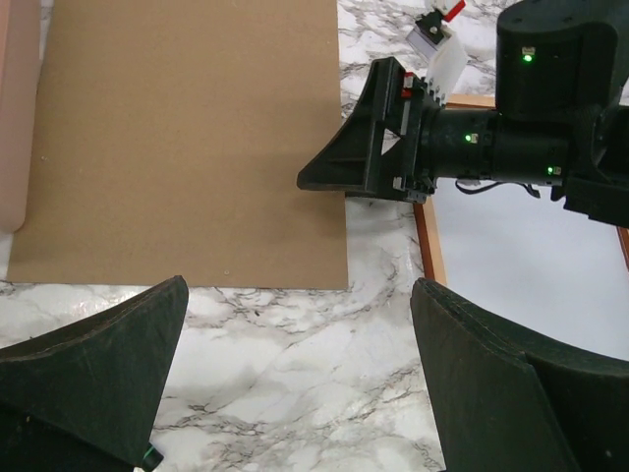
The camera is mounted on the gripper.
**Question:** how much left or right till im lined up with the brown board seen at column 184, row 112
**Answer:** For the brown board seen at column 184, row 112: 13.1 cm left.

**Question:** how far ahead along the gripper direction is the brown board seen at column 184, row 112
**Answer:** Estimated 27.4 cm.

